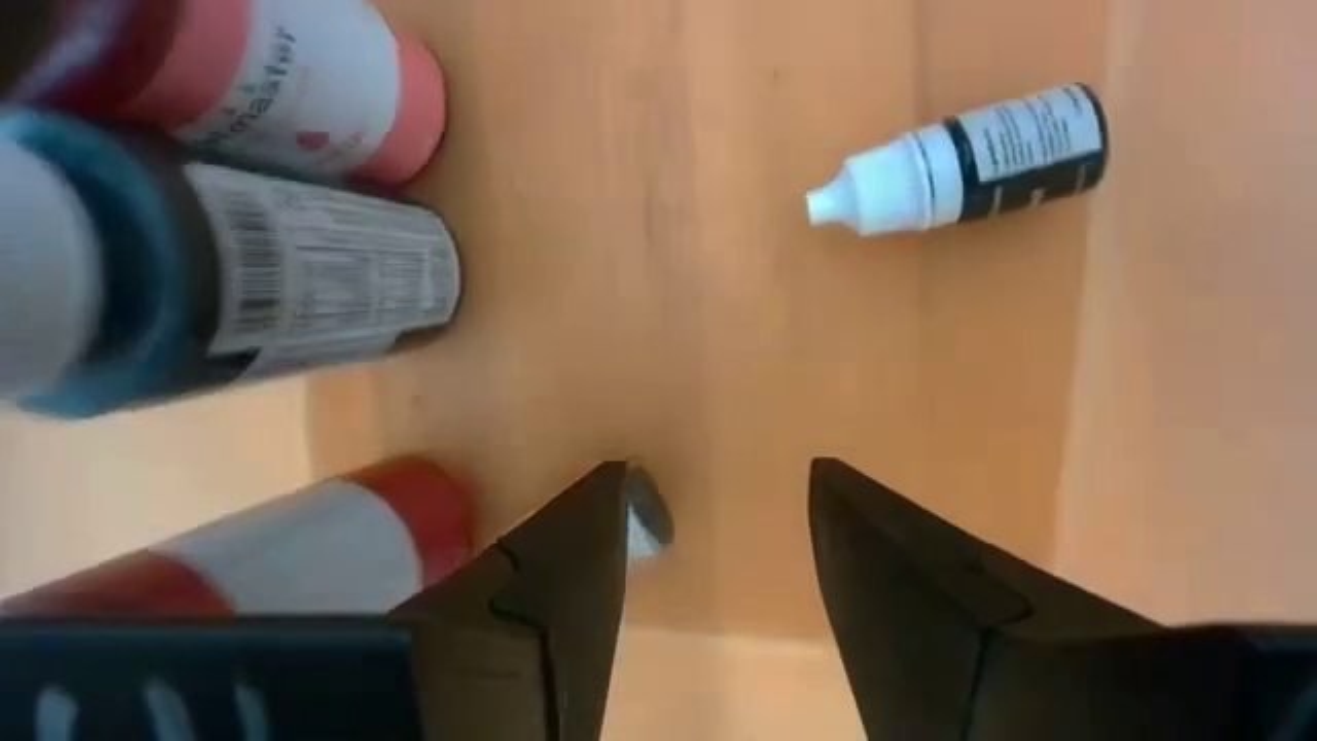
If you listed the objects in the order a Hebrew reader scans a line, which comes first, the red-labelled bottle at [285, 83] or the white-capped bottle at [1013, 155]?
the white-capped bottle

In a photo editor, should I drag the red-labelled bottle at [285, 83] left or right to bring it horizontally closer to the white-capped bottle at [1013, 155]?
right

